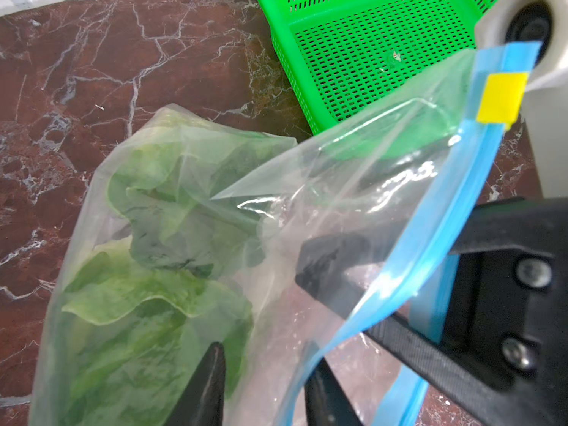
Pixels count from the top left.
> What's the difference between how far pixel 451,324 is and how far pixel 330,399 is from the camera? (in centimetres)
2.7 cm
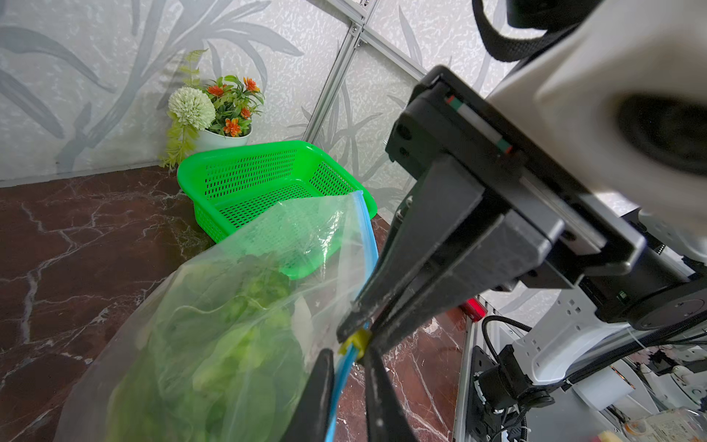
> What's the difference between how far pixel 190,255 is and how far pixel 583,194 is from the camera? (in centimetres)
30.4 cm
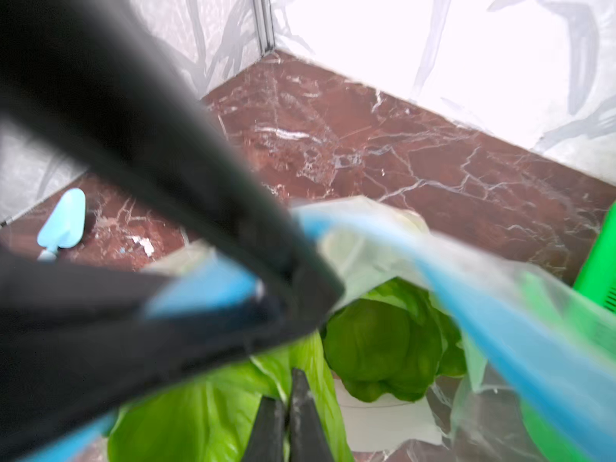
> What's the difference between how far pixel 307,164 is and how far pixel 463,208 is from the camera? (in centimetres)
5.4 cm
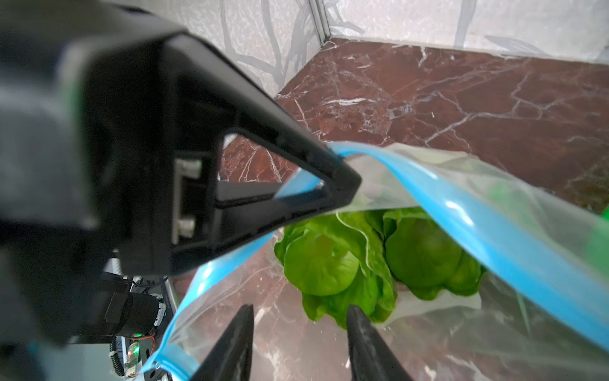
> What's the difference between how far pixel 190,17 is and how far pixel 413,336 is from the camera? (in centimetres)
23.8 cm
